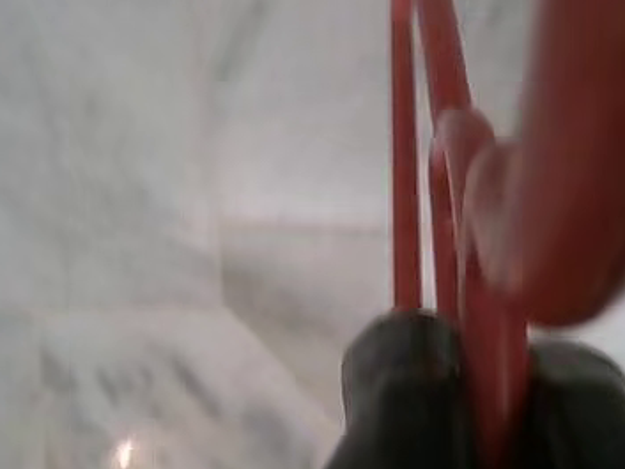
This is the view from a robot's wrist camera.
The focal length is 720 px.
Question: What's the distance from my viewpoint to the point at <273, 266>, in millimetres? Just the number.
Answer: 708

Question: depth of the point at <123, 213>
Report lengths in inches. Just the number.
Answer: 30.0

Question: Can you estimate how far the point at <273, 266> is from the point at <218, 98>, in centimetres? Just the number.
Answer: 16.4

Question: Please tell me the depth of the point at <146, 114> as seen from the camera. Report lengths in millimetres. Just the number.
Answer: 729

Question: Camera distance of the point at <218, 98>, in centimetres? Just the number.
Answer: 68.6

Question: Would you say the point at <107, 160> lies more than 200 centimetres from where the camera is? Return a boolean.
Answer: false

